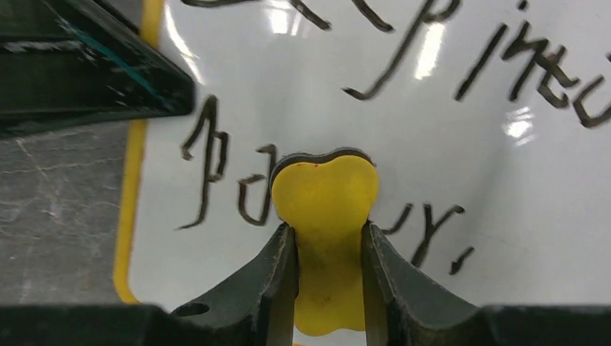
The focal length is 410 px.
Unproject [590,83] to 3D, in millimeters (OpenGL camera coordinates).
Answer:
(98, 31, -132)

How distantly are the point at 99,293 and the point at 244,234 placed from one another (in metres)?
0.097

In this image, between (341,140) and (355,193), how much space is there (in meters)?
0.022

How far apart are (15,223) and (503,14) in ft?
0.783

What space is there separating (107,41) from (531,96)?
137mm

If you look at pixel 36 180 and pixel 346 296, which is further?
pixel 36 180

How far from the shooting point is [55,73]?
0.121 meters

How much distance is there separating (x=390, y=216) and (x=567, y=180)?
0.227ft

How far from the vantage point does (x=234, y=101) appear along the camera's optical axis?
0.469 feet

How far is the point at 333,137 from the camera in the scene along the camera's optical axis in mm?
146

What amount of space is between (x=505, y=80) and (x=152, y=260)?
153mm

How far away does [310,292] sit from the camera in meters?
0.147

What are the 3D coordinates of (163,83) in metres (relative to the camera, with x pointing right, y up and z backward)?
(-0.045, 0.028, -0.134)

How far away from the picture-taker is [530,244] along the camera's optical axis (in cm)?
15.9

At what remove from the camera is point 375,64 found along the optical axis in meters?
0.135

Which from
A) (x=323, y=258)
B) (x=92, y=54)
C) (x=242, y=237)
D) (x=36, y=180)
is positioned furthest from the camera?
(x=36, y=180)

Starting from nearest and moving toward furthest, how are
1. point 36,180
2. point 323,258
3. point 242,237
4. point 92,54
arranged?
point 92,54 < point 323,258 < point 242,237 < point 36,180

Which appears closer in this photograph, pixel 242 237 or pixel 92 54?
pixel 92 54

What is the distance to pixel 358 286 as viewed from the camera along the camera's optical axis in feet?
0.483

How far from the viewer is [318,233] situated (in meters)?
0.139

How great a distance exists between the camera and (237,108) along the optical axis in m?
0.144

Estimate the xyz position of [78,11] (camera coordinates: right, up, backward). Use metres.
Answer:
(-0.062, 0.044, -0.116)

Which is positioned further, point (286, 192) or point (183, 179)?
point (183, 179)
